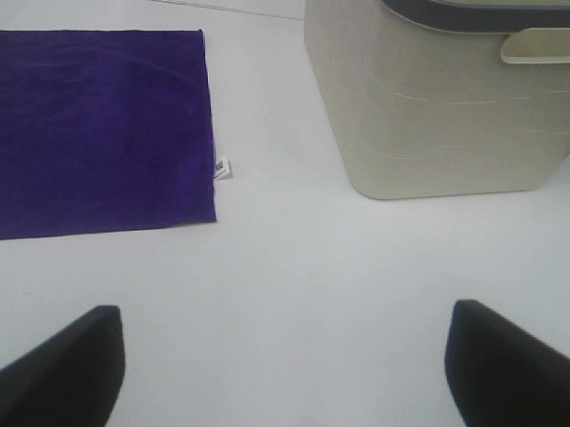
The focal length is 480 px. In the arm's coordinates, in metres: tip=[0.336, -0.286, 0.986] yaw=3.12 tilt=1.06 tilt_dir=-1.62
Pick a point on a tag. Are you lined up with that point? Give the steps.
Tag: at (223, 167)
Going straight down, the gripper lands: below the picture
Offset right in the picture ≈ -0.040 m
Offset up in the picture ≈ 0.289 m
Picture right, in the arm's axes = (cos(yaw), sin(yaw)) = (cos(3.12), sin(3.12)) = (-1.000, 0.022)
Picture up, in the arm's axes = (-sin(yaw), cos(yaw)) = (-0.022, -1.000)
Move = offset right × picture right + offset up × picture up = -0.040 × (-1.000, 0.022) + 0.289 × (-0.022, -1.000) = (0.034, -0.290) m
New position = tip + move = (0.336, -0.286) + (0.034, -0.290) = (0.370, -0.576) m
Distance to move = √(0.034² + (-0.290)²) = 0.292 m
Lined up (within 0.02 m)? 0.292 ≥ 0.02, so no
